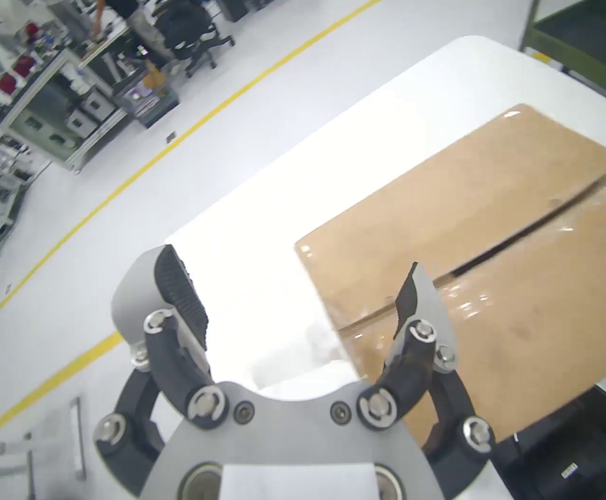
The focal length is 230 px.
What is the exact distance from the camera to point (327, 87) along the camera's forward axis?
5.078 feet

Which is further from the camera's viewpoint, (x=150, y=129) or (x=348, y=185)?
(x=150, y=129)

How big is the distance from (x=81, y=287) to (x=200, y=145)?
153.6 centimetres

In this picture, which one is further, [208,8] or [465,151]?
[208,8]

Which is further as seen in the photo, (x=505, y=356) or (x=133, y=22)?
(x=133, y=22)

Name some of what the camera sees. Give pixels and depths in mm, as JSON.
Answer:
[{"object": "box", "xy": [474, 227], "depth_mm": 213}]

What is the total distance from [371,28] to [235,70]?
123.2 centimetres

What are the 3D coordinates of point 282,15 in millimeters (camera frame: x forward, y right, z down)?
(2163, -206, -2368)

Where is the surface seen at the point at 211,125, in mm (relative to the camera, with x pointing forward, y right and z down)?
(1865, -771, -1047)

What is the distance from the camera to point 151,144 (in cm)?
212.5

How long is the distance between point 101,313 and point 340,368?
1952 mm

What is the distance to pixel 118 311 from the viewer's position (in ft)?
0.27

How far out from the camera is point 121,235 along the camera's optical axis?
1777 mm

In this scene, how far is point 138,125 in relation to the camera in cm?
238.3

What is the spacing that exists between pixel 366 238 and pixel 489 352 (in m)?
0.14

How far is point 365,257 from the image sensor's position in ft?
0.80

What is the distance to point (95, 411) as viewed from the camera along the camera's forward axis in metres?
1.24

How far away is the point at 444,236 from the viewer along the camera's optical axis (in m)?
0.22
